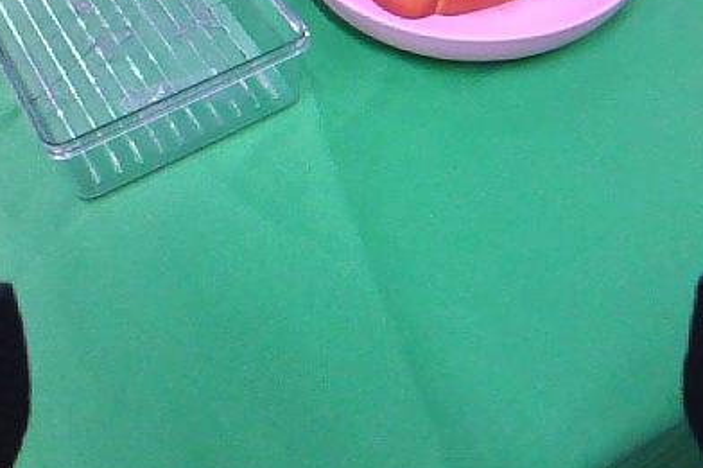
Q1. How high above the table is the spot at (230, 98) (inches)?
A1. about 1.1 inches

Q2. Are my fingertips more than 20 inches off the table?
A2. no

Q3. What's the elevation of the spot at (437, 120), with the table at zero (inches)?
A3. about 0.0 inches

